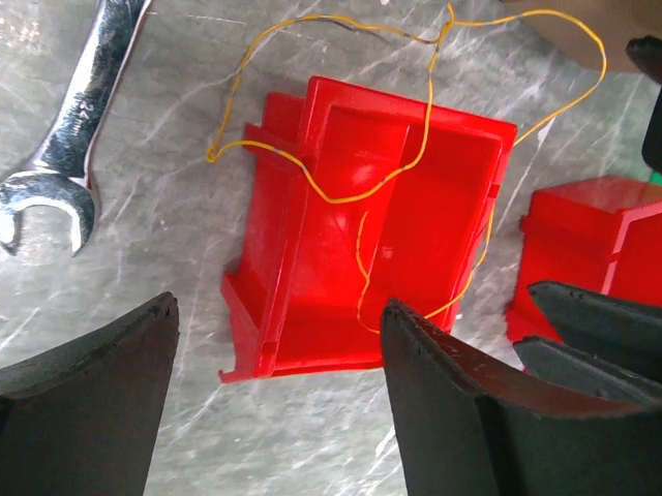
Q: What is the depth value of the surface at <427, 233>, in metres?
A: Around 0.276 m.
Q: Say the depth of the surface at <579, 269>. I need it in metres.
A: Around 0.347 m.
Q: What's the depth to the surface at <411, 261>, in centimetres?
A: Around 28.9 cm.
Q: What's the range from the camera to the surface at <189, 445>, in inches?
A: Around 12.2 in.
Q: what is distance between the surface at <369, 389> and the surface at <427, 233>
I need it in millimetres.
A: Around 164 mm.
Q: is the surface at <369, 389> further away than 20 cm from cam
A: Yes.
